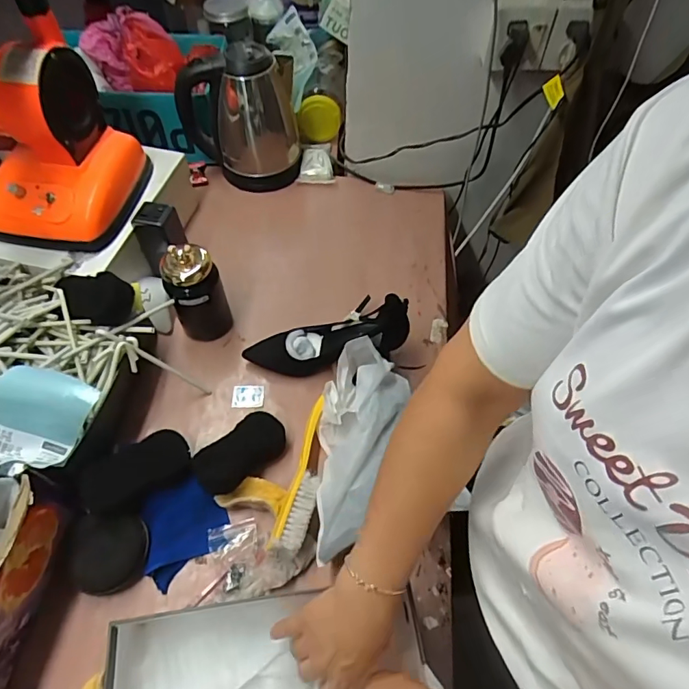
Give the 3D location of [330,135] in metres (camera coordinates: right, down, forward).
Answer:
(-0.031, -0.456, 1.051)

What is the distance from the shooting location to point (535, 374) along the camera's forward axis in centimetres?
34.0

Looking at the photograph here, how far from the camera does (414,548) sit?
0.41 meters

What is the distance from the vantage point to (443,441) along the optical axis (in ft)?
1.29

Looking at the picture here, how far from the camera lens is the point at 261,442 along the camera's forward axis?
0.62 metres

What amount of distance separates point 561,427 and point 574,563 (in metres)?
0.09

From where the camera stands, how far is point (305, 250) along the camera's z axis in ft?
2.88

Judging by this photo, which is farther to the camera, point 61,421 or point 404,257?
point 404,257

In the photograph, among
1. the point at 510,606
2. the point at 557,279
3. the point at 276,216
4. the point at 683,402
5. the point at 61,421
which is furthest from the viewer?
the point at 276,216

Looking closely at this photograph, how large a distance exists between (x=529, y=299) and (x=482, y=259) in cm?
73.9

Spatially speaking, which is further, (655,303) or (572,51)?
(572,51)

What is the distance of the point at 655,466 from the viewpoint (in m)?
0.23

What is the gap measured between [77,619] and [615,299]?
2.052 feet

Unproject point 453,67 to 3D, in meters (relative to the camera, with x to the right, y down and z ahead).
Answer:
(0.238, -0.606, 1.058)

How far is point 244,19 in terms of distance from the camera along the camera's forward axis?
1.04m

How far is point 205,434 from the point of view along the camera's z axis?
66.3cm

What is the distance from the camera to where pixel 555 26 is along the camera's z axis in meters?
0.72

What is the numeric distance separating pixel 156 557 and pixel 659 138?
0.61 metres

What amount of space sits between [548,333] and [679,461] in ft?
0.40

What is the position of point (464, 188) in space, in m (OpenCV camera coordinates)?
(0.234, -0.307, 0.948)

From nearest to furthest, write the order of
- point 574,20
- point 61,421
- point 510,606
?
point 510,606, point 61,421, point 574,20

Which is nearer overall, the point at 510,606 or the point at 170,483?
the point at 510,606

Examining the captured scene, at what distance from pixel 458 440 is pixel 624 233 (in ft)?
0.68
